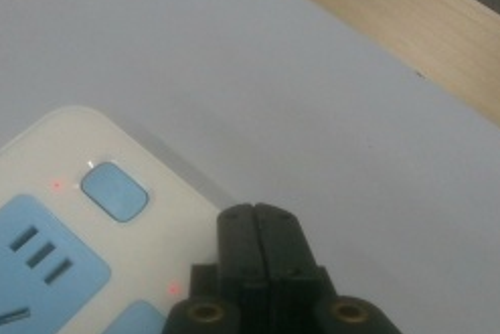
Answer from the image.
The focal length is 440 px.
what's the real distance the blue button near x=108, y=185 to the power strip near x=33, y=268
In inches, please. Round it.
1 in.
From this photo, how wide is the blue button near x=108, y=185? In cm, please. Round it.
1 cm.
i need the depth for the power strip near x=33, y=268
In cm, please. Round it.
11 cm.
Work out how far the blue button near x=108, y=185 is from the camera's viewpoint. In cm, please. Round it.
12 cm.
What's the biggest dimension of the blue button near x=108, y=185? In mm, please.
18 mm.
